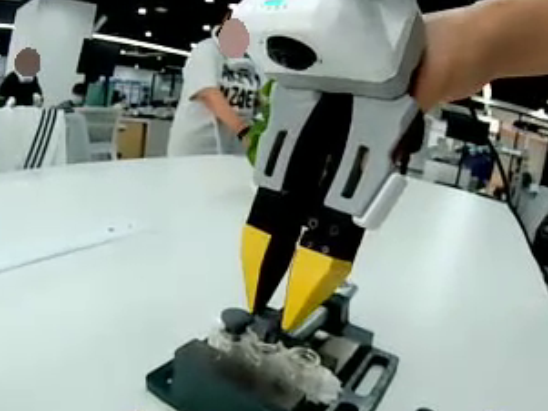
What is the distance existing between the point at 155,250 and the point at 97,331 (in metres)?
0.209

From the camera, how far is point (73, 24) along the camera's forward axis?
3.956 metres

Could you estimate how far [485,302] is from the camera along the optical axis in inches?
18.26

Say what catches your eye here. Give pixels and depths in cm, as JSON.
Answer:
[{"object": "vials", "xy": [279, 362], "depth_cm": 20.3}]

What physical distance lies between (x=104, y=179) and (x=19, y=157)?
1.031 ft

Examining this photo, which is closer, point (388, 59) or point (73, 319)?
point (388, 59)

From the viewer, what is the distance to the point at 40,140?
0.969 m

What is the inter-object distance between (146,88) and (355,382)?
5713 mm

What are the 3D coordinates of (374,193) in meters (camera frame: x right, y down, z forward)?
(0.046, -0.006, 0.172)

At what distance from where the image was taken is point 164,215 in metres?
0.651

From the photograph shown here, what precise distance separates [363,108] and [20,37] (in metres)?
5.029

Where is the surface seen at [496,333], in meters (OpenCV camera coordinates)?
(0.258, 0.143, 0.374)

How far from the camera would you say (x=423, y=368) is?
30.0cm

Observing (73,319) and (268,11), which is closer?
(268,11)

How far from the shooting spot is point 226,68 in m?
1.667

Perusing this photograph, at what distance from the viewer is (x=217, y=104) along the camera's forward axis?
5.120 ft

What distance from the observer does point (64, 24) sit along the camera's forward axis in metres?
3.850

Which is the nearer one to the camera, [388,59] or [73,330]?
[388,59]
